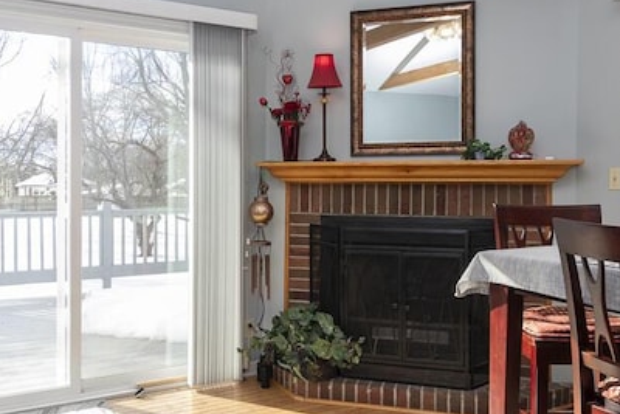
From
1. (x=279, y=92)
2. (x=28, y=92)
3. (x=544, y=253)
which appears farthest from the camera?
(x=279, y=92)

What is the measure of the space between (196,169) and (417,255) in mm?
1309

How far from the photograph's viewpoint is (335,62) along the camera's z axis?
11.9 ft

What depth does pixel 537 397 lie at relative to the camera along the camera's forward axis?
6.35 feet

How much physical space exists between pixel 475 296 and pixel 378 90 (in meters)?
1.27

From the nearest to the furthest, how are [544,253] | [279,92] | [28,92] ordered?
[544,253]
[28,92]
[279,92]

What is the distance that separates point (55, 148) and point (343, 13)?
1.81 metres

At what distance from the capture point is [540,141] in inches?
130

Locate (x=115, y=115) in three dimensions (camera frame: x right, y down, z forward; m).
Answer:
(-1.07, -0.51, 3.34)

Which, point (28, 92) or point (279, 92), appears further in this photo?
point (279, 92)

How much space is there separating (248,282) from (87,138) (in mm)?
1245

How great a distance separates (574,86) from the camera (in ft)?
10.6

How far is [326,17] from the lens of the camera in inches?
144

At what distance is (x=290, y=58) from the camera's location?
3712 mm

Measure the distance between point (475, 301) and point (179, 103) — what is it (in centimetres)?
197

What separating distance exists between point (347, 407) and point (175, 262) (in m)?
1.25

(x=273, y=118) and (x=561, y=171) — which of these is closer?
(x=561, y=171)

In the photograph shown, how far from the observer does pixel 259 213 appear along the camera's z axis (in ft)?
11.8

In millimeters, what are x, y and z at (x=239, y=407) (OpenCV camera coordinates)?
(-366, 1035, 3171)

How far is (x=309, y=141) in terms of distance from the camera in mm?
3695

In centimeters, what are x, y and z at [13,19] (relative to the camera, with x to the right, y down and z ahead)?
(-148, -94, 300)

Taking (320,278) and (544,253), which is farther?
(320,278)

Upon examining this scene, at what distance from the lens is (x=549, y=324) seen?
210 cm
